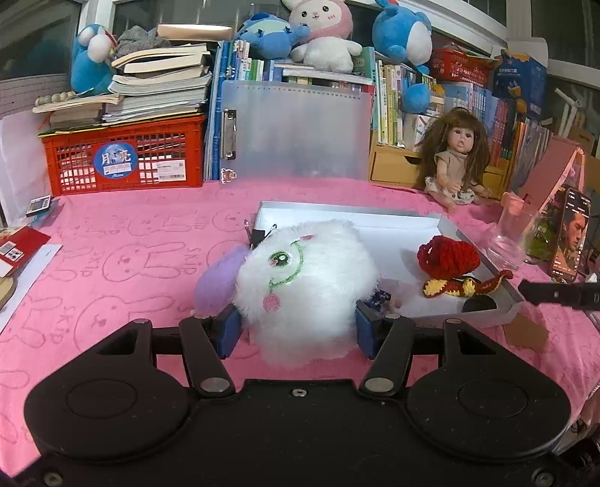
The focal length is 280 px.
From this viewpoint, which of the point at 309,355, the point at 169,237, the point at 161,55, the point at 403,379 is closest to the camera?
the point at 403,379

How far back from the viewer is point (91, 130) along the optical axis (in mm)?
410

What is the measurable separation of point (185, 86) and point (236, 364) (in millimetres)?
472

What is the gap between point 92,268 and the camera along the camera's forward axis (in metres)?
0.27

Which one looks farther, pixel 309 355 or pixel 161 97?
pixel 161 97

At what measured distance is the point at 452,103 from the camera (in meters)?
0.60

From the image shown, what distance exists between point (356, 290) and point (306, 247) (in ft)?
0.11

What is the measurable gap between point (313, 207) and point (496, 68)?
0.89 meters

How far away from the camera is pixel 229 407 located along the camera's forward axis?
0.05 m

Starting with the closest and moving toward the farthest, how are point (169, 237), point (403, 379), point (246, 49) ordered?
point (403, 379)
point (169, 237)
point (246, 49)

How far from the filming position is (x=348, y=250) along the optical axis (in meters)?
0.15

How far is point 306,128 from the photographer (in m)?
0.56

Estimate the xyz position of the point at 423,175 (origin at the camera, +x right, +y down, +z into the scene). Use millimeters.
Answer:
(309, -153, 636)

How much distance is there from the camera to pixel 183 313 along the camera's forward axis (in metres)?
0.24

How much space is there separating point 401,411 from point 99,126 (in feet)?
2.00

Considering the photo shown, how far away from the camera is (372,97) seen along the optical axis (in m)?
0.55

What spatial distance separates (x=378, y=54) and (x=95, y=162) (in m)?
0.70

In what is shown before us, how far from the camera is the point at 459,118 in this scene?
21.04 inches

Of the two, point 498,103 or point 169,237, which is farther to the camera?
point 498,103

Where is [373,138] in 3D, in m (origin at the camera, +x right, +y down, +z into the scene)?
(0.171, -0.226, 0.602)

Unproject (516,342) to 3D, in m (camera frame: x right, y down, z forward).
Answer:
(0.244, 0.119, 0.227)

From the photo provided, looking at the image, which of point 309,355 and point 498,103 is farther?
point 498,103

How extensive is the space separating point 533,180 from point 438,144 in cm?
24.6
